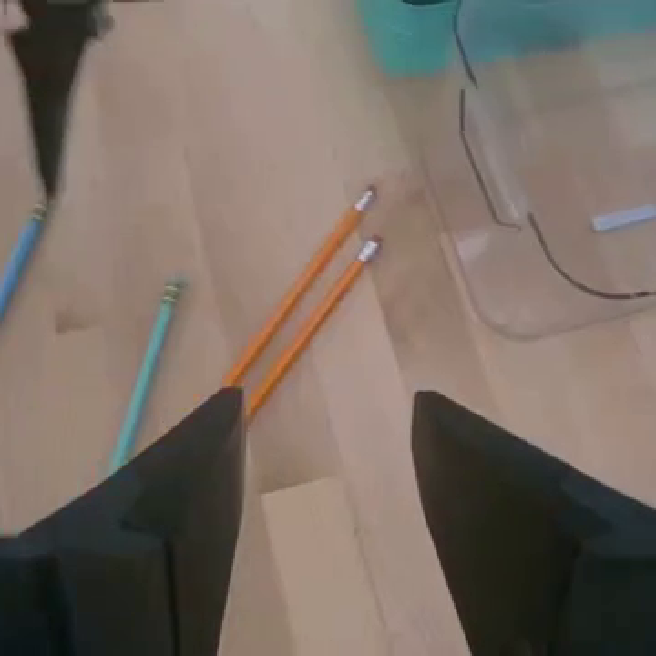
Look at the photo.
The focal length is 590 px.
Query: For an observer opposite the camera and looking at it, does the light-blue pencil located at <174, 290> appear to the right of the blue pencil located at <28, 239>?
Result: no
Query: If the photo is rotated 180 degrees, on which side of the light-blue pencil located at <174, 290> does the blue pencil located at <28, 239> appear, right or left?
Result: right
